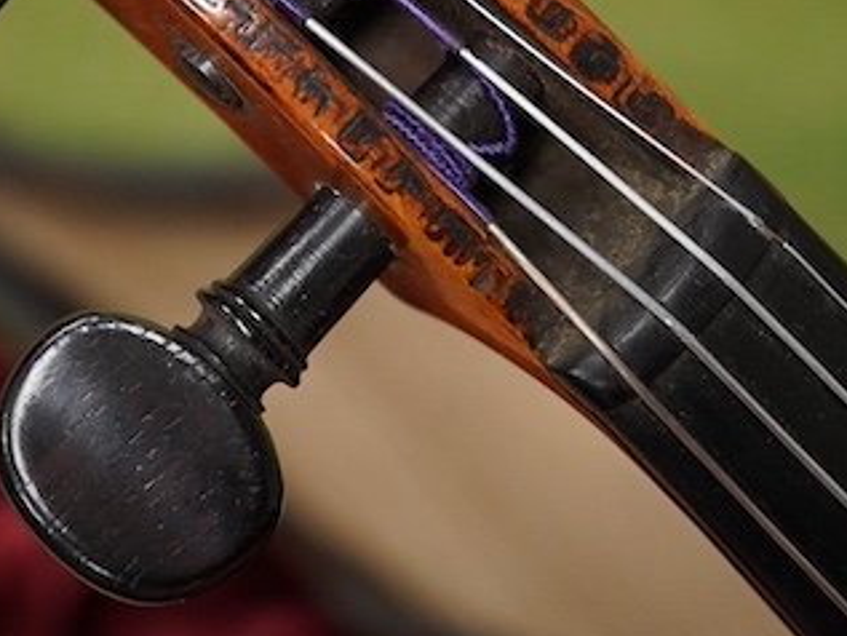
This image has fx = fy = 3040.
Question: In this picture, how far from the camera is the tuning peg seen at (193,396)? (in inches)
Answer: approximately 9.5in

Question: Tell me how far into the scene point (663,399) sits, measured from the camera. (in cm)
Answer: approximately 25.1cm

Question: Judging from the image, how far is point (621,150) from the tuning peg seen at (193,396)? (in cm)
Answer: approximately 4.1cm

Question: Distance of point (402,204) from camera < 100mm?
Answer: no

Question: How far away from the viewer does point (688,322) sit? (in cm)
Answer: approximately 25.1cm

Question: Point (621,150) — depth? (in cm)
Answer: approximately 25.4cm

